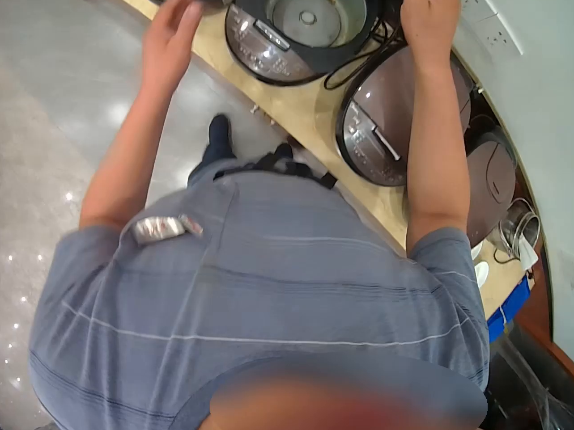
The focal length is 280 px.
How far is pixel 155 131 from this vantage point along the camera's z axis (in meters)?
0.348

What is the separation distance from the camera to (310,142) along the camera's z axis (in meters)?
0.609

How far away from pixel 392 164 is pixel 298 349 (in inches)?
14.96

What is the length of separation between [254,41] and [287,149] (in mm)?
987

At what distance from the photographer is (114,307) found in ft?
0.583

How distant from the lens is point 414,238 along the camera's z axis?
372mm

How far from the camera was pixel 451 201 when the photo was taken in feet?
1.037

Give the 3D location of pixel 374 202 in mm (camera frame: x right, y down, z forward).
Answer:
(219, -25, 664)

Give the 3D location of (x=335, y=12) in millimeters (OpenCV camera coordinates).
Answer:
(128, -432, 476)

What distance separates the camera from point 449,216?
32.6 centimetres

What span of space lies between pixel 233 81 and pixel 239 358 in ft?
1.832

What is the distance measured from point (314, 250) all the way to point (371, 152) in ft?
0.855

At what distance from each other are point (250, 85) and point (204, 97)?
836 millimetres

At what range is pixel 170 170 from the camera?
1288 mm

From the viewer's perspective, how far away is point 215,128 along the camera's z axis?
50.06 inches

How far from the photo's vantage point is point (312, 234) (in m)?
0.283

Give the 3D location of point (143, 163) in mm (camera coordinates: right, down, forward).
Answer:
(-206, -71, 351)
